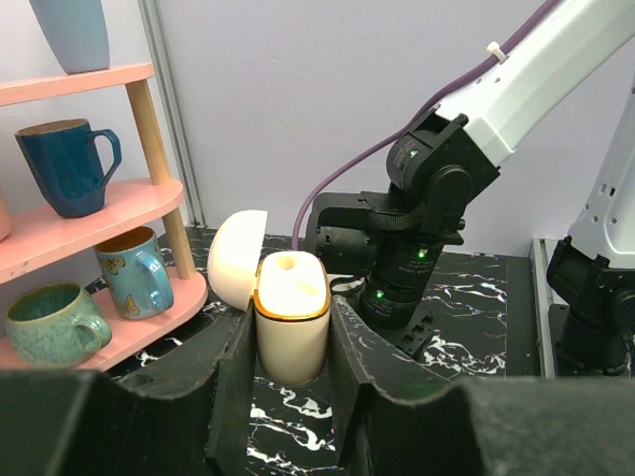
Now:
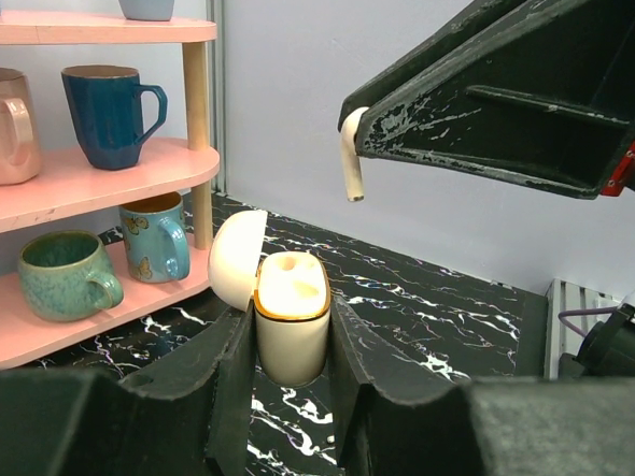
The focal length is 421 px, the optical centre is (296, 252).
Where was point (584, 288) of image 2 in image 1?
hidden
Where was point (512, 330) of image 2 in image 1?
[499, 294]
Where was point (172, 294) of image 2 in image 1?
[162, 326]
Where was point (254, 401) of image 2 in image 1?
[255, 409]
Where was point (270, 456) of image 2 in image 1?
[278, 458]
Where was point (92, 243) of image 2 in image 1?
[74, 290]
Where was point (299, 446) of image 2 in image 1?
[305, 443]
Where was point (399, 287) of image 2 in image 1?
hidden
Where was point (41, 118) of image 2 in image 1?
[8, 184]
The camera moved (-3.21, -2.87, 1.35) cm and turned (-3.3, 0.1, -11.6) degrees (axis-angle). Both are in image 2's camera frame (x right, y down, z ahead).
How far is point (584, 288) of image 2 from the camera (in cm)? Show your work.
In image 1: hidden, so can't triangulate
Depth by eye ≈ 71.9 cm
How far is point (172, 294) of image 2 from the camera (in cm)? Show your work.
In image 1: (162, 326)
Lens distortion: small
Corrected for the turn = (162, 326) rotated by (3.3, -0.1, 11.6) degrees = (152, 273)
Disparity in y = 273 - 294 = -21 px
Pixels from centre = 273 - 252 = 21 px
Depth = (focal length · move down - pixels from centre · move ahead) / disparity = (421 · (-2.87) - 21 · 1.35) / (-21) = (-1208.27 - 28.35) / (-21) = -1236.62 / (-21) = 58.9 cm
